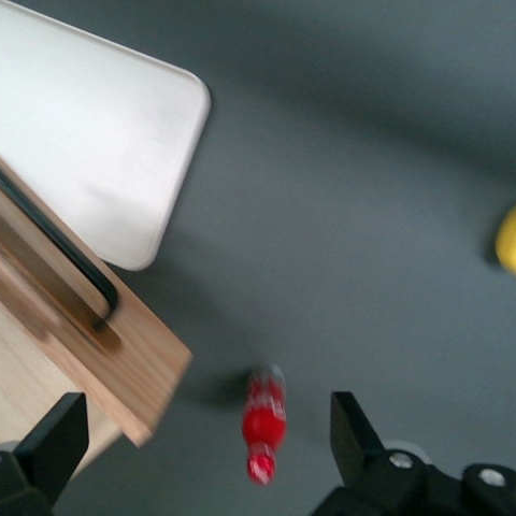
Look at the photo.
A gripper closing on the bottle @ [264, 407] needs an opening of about 4.9 cm.
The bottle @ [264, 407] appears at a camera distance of 47.3 cm.
